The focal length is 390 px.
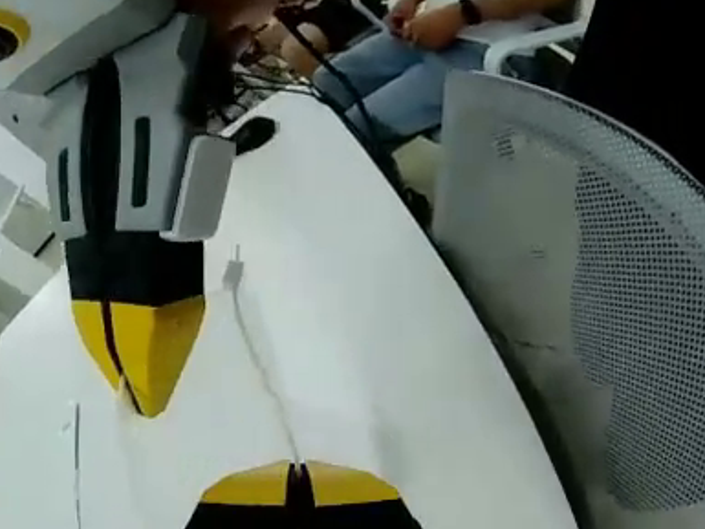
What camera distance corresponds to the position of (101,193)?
0.11 metres

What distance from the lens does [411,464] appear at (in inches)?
10.92

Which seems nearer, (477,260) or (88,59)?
(88,59)

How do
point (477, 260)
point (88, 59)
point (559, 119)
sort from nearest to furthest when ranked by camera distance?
point (88, 59), point (559, 119), point (477, 260)

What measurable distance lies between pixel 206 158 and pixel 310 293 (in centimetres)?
31.7

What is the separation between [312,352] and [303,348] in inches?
0.48

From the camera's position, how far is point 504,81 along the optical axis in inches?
9.04

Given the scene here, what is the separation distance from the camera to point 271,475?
9.4 centimetres

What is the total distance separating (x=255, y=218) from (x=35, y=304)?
795mm

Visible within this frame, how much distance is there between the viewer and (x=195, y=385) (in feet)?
1.35

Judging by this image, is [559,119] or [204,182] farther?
[559,119]

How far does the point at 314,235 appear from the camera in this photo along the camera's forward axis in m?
0.46

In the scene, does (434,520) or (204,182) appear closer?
(204,182)

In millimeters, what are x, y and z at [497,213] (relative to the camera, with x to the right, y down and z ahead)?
(114, -40, 290)

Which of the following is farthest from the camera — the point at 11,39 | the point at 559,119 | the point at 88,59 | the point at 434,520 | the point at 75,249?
the point at 434,520

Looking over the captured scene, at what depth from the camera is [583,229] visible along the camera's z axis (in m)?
0.22

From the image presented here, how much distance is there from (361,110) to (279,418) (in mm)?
703

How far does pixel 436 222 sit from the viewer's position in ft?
1.23

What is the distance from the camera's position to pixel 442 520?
0.24m

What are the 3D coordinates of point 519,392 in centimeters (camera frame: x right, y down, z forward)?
(14.7, 10.6, 30.1)

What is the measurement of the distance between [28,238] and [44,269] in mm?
1259

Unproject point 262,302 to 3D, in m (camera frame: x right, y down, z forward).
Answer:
(-0.102, 0.044, 0.435)

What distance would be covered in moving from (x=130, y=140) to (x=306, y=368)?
30.3 centimetres
